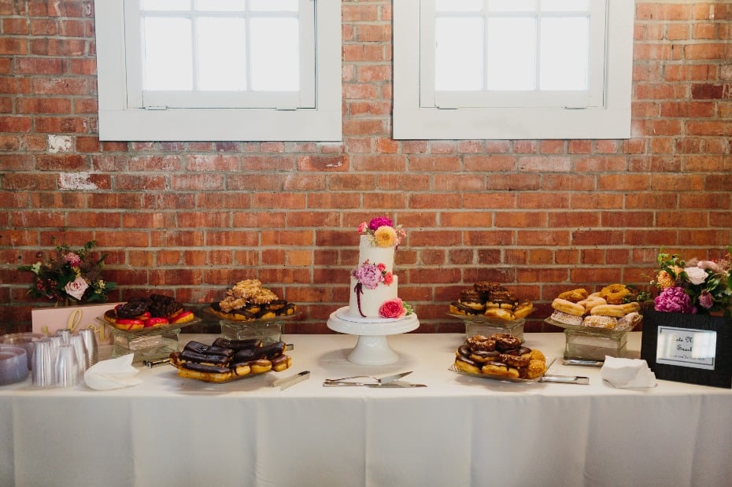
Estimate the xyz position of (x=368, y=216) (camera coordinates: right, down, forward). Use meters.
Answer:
(0.01, -0.12, 2.51)

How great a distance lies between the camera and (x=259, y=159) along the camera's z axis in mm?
2480

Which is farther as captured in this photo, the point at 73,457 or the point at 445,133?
the point at 445,133

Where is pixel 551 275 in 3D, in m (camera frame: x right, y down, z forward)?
(0.87, 0.15, 2.57)

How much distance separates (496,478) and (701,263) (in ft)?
3.39

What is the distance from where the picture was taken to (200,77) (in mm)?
2473

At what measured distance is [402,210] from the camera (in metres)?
2.52

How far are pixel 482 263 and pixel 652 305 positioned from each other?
741mm

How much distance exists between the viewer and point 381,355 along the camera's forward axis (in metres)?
2.09

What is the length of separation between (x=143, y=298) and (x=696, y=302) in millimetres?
2050

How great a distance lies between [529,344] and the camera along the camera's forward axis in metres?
2.32

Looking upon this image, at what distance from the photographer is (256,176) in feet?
8.17

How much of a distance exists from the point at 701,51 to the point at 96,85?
9.00ft

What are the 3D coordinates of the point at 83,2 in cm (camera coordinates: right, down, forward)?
(-125, -106, 241)

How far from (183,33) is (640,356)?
7.69ft

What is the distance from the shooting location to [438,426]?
1781 millimetres

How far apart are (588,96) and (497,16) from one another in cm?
55

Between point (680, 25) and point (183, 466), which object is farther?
point (680, 25)

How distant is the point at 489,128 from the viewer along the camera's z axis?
2465mm

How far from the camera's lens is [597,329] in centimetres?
204

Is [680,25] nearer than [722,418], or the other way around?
[722,418]
